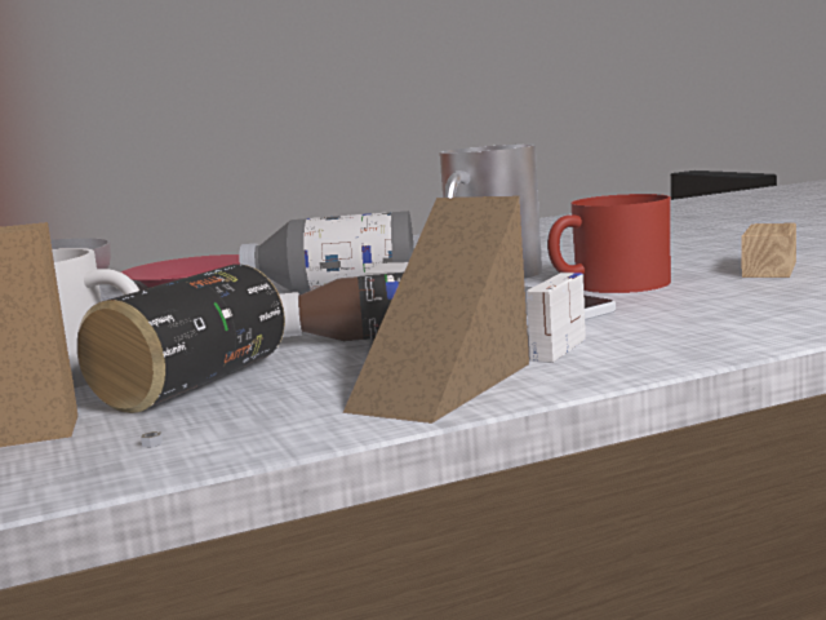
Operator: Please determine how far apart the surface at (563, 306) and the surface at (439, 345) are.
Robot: About 0.110 m.
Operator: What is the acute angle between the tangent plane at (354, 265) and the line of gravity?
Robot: About 11 deg.
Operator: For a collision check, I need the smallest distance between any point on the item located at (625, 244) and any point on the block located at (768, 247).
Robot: About 0.055 m.
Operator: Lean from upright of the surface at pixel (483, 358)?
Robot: About 0 deg.
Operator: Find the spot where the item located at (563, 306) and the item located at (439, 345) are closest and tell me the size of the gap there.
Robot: About 0.006 m.
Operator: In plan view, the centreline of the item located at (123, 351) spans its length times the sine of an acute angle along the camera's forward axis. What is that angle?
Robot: About 62 deg.
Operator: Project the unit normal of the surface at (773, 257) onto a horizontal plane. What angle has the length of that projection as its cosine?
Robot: About 0 deg.
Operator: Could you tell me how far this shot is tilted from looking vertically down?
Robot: About 78 deg.
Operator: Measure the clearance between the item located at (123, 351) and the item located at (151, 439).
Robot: About 0.042 m.
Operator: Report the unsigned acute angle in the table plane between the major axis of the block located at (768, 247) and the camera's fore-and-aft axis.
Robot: About 26 deg.
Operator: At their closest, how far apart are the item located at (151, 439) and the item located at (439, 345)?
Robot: About 0.095 m.
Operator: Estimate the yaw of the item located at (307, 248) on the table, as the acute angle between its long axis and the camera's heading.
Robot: About 86 deg.
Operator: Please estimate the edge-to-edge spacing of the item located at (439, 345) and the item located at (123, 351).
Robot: About 0.095 m.
